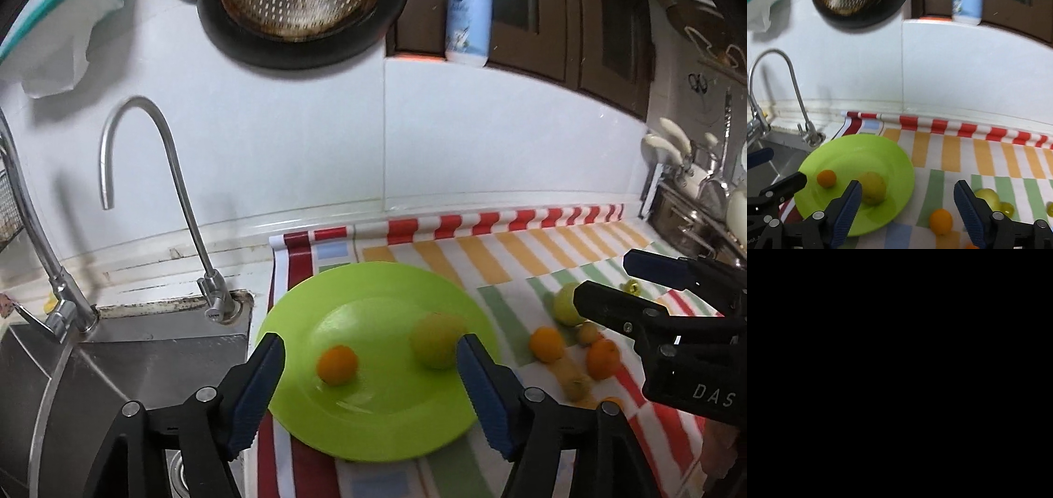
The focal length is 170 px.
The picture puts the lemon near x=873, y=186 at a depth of 0.222 meters.
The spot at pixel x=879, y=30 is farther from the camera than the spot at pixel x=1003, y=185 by 0.052 meters.
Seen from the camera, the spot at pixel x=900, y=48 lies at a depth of 0.316 meters.
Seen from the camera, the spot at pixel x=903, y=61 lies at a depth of 0.331 meters.
